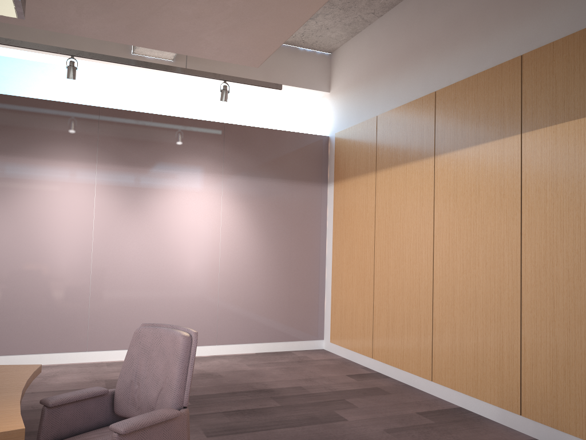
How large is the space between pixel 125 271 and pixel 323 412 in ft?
10.2

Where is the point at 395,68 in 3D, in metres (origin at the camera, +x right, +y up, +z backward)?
(1.18, 1.75, -5.88)

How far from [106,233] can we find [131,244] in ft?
1.06

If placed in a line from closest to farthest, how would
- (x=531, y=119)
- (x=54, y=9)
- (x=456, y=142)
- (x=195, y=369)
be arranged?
(x=54, y=9)
(x=531, y=119)
(x=456, y=142)
(x=195, y=369)

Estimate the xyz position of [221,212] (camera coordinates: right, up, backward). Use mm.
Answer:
(-936, 94, -6664)

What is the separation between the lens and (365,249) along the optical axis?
6.27 meters

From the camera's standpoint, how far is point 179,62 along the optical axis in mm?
6535

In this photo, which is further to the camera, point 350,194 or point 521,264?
point 350,194

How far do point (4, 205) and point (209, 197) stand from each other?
2.34m

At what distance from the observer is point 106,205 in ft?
20.0

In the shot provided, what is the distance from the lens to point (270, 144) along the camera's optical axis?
698 cm

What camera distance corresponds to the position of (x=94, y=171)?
239 inches

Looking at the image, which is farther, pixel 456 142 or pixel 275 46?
pixel 456 142

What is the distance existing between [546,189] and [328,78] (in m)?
4.20

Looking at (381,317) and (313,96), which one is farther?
(313,96)

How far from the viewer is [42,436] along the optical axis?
244 cm

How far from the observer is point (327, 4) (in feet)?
19.5

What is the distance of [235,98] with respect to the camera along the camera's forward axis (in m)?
7.15

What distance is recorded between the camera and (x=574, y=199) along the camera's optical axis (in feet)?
12.1

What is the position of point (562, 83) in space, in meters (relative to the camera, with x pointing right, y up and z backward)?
(2.03, 1.03, -3.81)

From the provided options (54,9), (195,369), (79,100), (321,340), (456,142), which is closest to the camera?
(54,9)

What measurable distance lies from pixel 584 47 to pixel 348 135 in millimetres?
3419

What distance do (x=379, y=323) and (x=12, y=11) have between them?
15.7 feet
